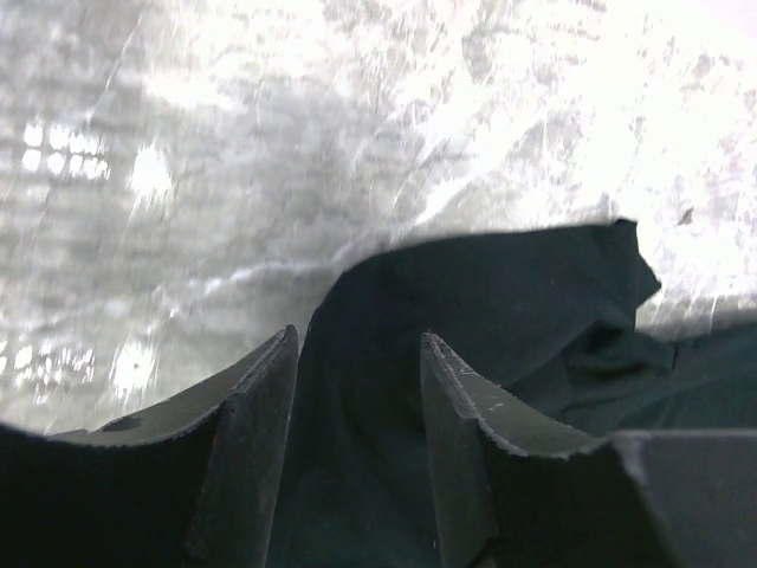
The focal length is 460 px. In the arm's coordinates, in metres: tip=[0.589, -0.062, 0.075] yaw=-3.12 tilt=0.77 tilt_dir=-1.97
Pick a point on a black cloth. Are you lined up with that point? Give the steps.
Black cloth: pixel (537, 307)
Going straight down, the gripper lands at: (317, 304)
Offset right in the picture ~ 0.105 m
Offset up in the picture ~ -0.007 m
Picture right, in the arm's axes = (cos(yaw), sin(yaw)) = (cos(-3.12), sin(-3.12)) = (-1.000, -0.022)
Picture up, in the arm's axes = (-sin(yaw), cos(yaw)) = (0.022, -1.000)
Move = offset right * picture right + offset up * picture up = 0.105 * (-1.000, -0.022) + (-0.007) * (0.022, -1.000) = (-0.105, 0.005) m
Goal = tip + move = (0.589, -0.062) + (-0.105, 0.005) = (0.484, -0.057) m
Length of the move = sqrt((-0.105)**2 + 0.005**2) = 0.105 m
Lined up (within 0.02 m)? 0.105 >= 0.02, so no
